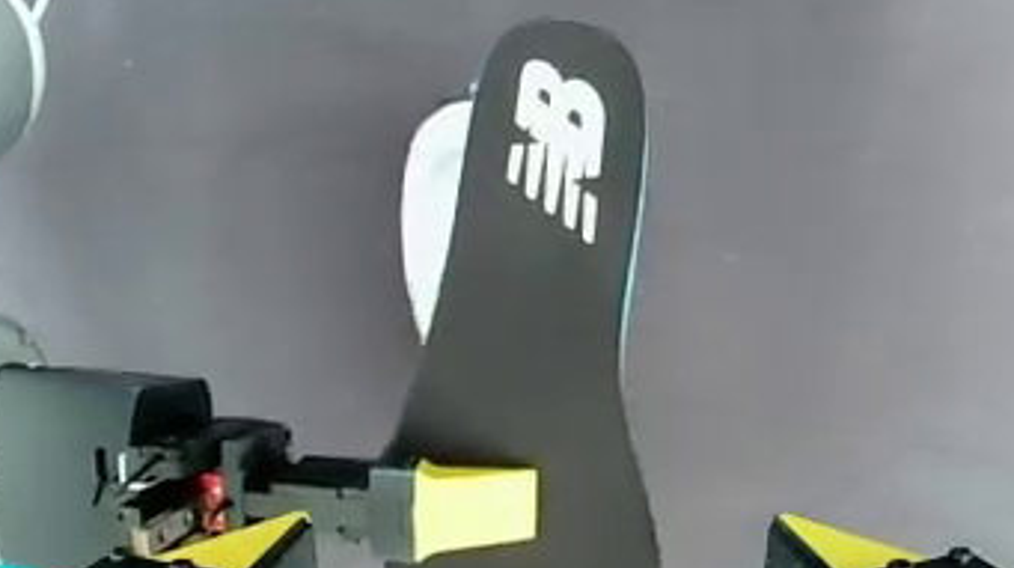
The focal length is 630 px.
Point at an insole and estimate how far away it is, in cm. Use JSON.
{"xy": [536, 331], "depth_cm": 17.7}
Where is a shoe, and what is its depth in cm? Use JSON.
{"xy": [438, 191], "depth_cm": 31.7}
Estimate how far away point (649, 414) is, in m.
0.417
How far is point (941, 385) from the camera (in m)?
0.408
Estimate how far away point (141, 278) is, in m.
0.418
